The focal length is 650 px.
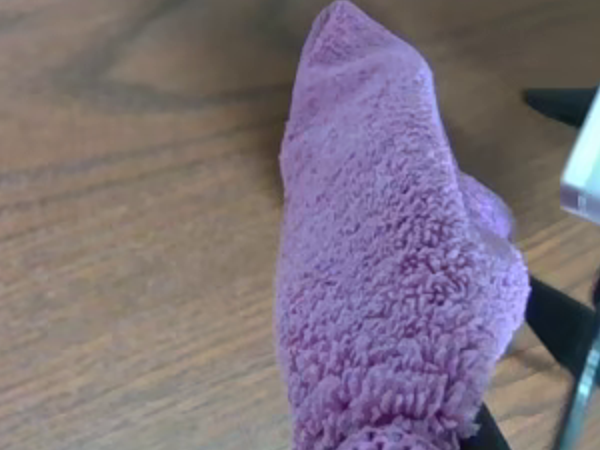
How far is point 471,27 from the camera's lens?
1.164 ft

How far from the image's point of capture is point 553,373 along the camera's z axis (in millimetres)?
336

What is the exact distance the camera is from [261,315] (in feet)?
1.067

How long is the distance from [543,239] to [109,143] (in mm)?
227

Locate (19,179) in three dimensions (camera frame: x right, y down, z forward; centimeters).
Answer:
(-12.2, -2.1, 32.1)

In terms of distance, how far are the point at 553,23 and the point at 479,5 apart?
48 millimetres

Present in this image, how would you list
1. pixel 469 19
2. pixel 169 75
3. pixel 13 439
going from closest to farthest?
pixel 13 439 < pixel 169 75 < pixel 469 19

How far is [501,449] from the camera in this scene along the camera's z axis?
7.3cm

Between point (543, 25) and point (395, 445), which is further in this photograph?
point (543, 25)

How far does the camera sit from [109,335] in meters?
0.318

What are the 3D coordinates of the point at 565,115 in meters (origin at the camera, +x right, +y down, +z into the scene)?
(0.108, -0.045, 0.250)

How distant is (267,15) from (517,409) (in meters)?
0.245

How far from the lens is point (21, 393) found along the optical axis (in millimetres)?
311

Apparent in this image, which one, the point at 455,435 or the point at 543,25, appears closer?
the point at 455,435

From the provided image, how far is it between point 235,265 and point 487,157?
0.145m

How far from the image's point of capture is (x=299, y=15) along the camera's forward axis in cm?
34.5

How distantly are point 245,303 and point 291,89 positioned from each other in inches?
4.33

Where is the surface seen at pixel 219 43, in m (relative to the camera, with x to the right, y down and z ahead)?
(-0.039, -0.092, 0.338)

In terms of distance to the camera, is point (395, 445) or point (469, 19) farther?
point (469, 19)

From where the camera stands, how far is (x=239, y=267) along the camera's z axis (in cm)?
32.7

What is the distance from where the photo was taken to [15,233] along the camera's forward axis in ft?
1.046

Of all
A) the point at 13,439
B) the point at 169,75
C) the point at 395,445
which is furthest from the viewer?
the point at 169,75

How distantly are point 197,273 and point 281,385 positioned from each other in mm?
67
